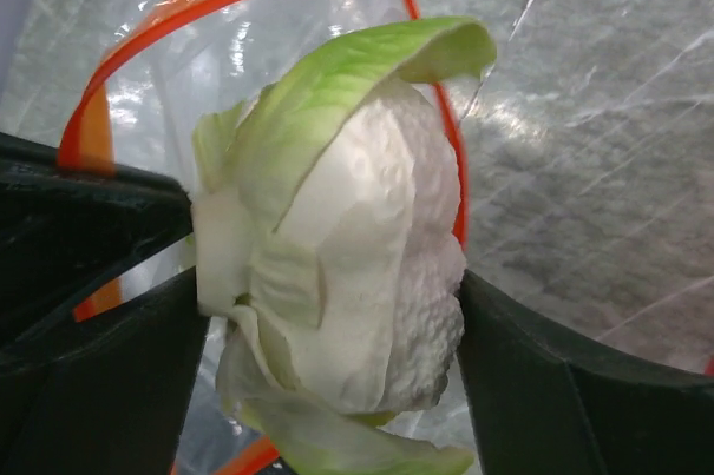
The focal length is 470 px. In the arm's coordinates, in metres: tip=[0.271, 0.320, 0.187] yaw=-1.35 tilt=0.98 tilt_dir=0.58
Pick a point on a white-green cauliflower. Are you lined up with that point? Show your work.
White-green cauliflower: pixel (348, 282)
Where the gripper would land if lowered vertically: (328, 277)
Error right in the picture ~ 0.027 m
Error up in the picture ~ 0.004 m
Picture right, in the arm's axes = (cos(yaw), sin(yaw)) = (cos(-1.35), sin(-1.35)) = (0.219, -0.976)
Picture up, in the arm's axes = (-sin(yaw), cos(yaw)) = (0.976, 0.219)
Move = error right * picture right + error up * picture up = 0.027 * (0.219, -0.976) + 0.004 * (0.976, 0.219) = (0.010, -0.025) m
Goal = tip + move = (0.271, 0.320) + (0.010, -0.025) = (0.281, 0.295) m
Length of the move = sqrt(0.010**2 + (-0.025)**2) = 0.027 m
Lined up (within 0.02 m)? 0.027 >= 0.02, so no
